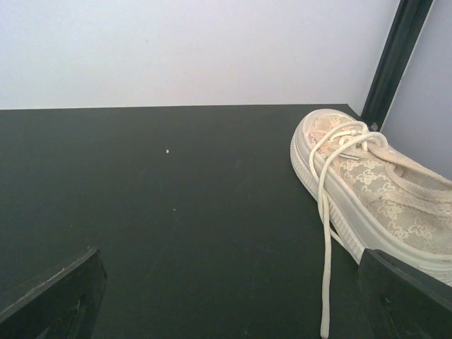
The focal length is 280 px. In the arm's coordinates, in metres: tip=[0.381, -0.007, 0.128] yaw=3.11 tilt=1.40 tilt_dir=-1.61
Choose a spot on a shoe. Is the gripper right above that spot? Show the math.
Shoe: at (385, 203)
Spot straight below the gripper: below the image
Offset right in the image ≈ 0.123 m
Offset up in the image ≈ 0.102 m
Image right, in the arm's axes = (cos(yaw), sin(yaw)) = (cos(3.11), sin(3.11)) = (-1.000, 0.032)
Image up, in the arm's axes = (-sin(yaw), cos(yaw)) = (-0.032, -1.000)
Move = offset right × image right + offset up × image up = 0.123 × (-1.000, 0.032) + 0.102 × (-0.032, -1.000) = (-0.126, -0.098) m
Target = tip + move = (0.381, -0.007) + (-0.126, -0.098) = (0.255, -0.105) m
Distance to move = √((-0.126)² + (-0.098)²) = 0.160 m
Lined up (within 0.02 m)? 0.160 ≥ 0.02, so no
